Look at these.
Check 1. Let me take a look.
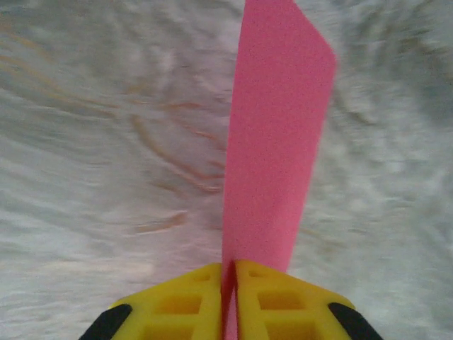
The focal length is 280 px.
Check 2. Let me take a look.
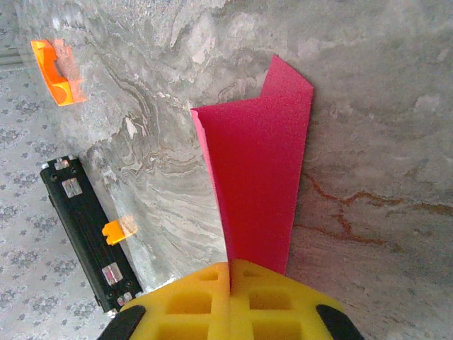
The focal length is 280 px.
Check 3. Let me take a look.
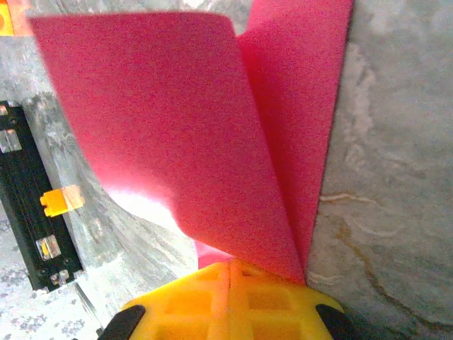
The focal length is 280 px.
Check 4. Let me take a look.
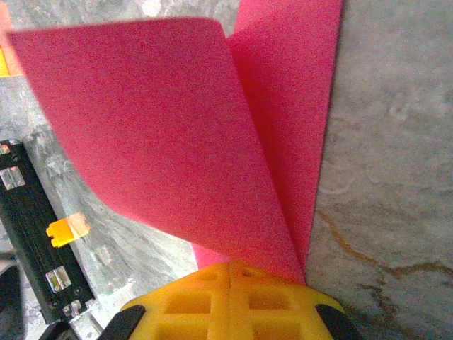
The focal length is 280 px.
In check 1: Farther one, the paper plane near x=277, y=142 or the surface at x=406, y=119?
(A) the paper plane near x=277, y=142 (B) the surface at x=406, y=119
B
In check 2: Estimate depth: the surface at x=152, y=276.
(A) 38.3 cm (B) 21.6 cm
A
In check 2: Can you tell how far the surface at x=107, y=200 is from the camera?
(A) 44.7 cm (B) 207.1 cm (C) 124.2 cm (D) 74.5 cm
A
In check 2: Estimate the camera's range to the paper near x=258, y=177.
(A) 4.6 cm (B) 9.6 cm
B
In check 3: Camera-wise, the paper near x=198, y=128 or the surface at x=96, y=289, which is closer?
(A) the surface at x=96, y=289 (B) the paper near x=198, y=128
B
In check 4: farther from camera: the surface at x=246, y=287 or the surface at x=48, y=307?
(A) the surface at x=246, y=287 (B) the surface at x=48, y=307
B
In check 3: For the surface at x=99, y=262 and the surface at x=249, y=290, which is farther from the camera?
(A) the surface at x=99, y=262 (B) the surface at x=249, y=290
A
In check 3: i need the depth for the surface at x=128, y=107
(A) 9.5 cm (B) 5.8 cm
B
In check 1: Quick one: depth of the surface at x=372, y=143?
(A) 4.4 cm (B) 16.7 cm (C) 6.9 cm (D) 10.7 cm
B
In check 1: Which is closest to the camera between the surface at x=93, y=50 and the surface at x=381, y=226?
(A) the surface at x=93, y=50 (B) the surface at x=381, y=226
A
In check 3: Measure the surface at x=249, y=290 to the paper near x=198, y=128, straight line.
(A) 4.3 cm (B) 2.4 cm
A
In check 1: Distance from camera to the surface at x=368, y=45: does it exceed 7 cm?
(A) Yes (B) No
A
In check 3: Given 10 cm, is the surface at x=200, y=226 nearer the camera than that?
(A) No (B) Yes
B
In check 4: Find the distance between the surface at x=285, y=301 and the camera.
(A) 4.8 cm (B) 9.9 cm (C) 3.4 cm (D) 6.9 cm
D
